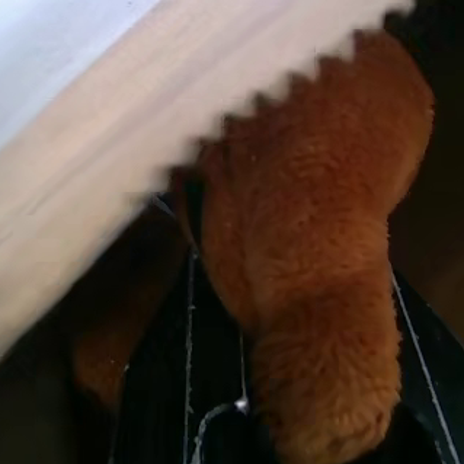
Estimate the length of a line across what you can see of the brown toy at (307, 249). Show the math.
Actual size: about 2.2 cm
Endpoints: (203, 237), (388, 259)
Size in the image = sqrt((388 - 203)^2 + (259 - 237)^2) = 186 px
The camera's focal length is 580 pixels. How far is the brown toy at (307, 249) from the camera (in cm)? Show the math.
Depth = focal length * actual size / size in the image = 580 * 2.2 / 186 = 6.9 cm
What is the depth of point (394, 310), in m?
0.066
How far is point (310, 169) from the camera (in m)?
0.067
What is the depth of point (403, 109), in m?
0.074
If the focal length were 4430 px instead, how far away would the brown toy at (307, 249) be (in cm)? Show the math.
Depth = focal length * actual size / size in the image = 4430 * 2.2 / 186 = 52.4 cm
